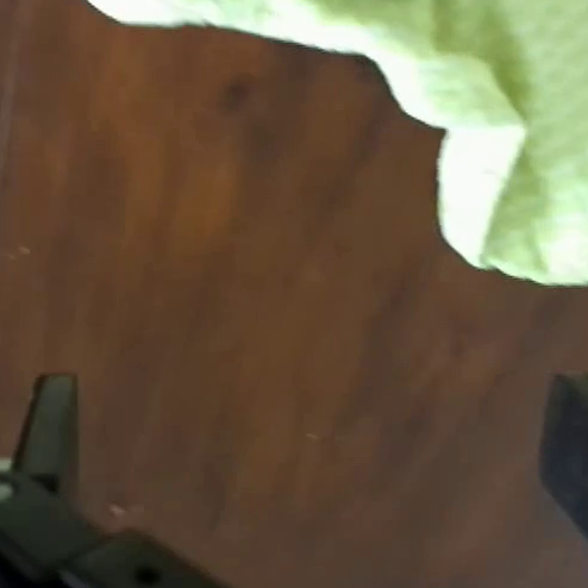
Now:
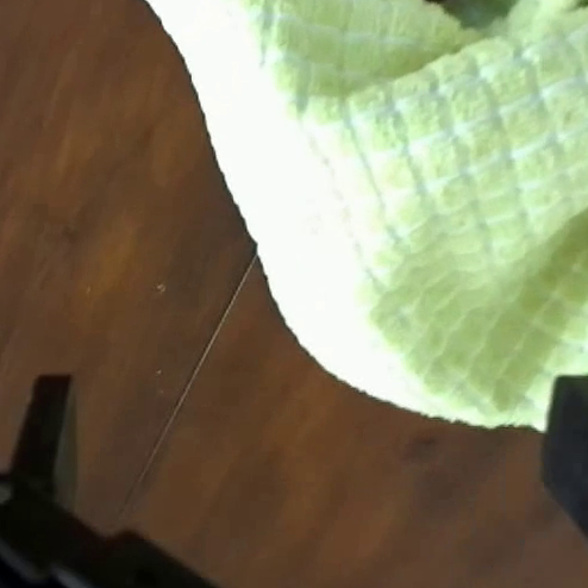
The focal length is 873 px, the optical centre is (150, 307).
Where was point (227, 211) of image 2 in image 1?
out of view
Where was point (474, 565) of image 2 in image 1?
[312, 209]
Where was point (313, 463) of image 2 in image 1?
[143, 132]
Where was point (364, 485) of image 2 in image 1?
[194, 145]
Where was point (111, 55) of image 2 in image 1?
out of view
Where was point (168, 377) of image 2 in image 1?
out of view
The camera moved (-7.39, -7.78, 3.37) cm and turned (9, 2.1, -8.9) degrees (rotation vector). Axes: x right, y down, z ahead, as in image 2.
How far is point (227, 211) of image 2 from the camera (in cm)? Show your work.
Same point in image 1: out of view, so can't triangulate
Depth by eye ≈ 29.8 cm
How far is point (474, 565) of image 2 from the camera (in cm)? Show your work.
Same point in image 1: (312, 209)
Lens distortion: small
Without the rotation = (312, 209) rotated by (-9, -2.1, 8.9) degrees = (281, 370)
Disparity in y = 370 - 565 = -195 px
Pixels from centre = 370 - 307 = 63 px
Depth = (focal length × move down - pixels from centre × move ahead) / disparity = (873 × (-7.78) - 63 × 3.37) / (-195) = (-6791.94 - 212.31) / (-195) = -7004.25 / (-195) = 35.9 cm
